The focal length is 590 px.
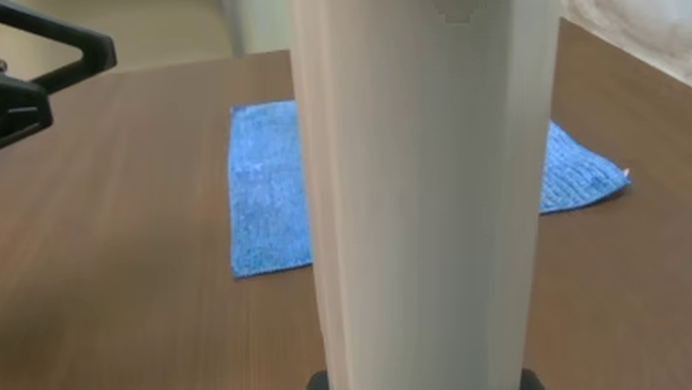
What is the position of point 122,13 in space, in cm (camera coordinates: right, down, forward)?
(-49.1, -40.4, 137.7)

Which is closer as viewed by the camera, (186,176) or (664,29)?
(186,176)

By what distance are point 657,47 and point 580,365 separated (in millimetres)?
489

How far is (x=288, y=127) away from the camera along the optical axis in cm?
60.7

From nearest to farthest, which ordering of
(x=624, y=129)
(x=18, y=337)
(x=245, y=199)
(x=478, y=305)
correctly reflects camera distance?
(x=478, y=305) → (x=18, y=337) → (x=245, y=199) → (x=624, y=129)

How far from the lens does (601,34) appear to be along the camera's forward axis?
0.756 metres

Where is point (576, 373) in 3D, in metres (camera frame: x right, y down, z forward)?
(0.126, 0.097, 0.306)

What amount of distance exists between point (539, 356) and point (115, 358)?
0.814ft

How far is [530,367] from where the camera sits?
314 millimetres

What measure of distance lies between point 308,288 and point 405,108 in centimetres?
35.2

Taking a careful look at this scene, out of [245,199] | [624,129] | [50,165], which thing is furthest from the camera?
[50,165]

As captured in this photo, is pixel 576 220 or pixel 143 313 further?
pixel 576 220

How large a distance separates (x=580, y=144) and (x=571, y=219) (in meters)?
0.124

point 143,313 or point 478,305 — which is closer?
point 478,305

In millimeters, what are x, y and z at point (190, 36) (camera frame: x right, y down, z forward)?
(-356, -369, 1424)

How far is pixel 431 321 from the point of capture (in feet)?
0.195

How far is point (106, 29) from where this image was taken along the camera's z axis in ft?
4.552

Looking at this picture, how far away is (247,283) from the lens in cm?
40.9

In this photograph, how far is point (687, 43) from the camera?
59.4 cm

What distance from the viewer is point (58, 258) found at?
1.529 ft

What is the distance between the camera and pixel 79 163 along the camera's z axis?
0.606 m

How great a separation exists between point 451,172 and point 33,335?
0.406m

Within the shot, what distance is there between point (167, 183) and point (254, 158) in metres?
0.079
